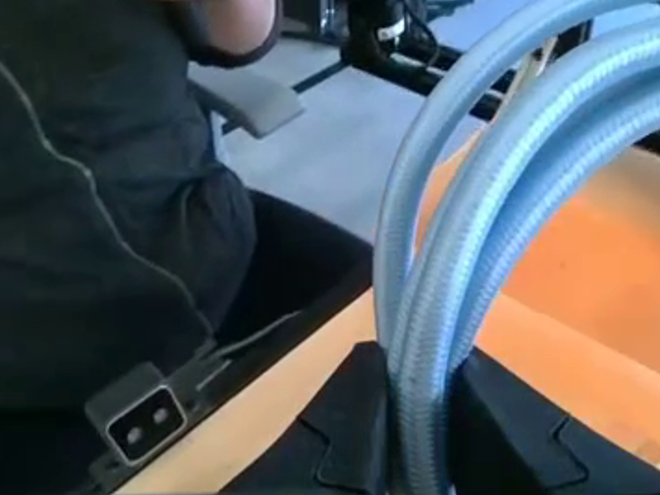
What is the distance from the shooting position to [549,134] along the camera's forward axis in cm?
9.2

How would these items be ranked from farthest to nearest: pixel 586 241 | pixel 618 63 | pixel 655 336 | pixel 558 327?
pixel 586 241 > pixel 655 336 > pixel 558 327 > pixel 618 63

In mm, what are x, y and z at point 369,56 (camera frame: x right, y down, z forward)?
(45, -212, 670)

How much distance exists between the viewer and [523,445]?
65 millimetres

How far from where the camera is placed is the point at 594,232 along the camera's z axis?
47.2 centimetres

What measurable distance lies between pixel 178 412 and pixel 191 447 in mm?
32

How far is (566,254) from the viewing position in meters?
0.465

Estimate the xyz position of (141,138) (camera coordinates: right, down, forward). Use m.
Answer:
(-0.156, -0.091, 0.511)

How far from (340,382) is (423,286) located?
2.0cm

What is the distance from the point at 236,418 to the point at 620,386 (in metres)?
0.240

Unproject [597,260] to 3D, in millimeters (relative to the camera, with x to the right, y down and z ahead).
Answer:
(212, 10, 461)

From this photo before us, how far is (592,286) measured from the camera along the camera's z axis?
443 mm

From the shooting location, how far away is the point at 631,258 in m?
0.455

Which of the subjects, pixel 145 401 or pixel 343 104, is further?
pixel 343 104

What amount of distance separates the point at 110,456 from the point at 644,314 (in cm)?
37.2

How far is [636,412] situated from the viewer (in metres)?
0.331

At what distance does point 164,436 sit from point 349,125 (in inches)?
63.66

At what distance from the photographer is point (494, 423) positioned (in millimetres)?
71

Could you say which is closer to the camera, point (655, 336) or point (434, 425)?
point (434, 425)

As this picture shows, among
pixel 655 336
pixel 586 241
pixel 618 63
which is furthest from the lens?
pixel 586 241

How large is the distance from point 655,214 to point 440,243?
0.421m

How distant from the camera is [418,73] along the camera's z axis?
657mm

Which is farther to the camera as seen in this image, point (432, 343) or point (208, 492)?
point (208, 492)
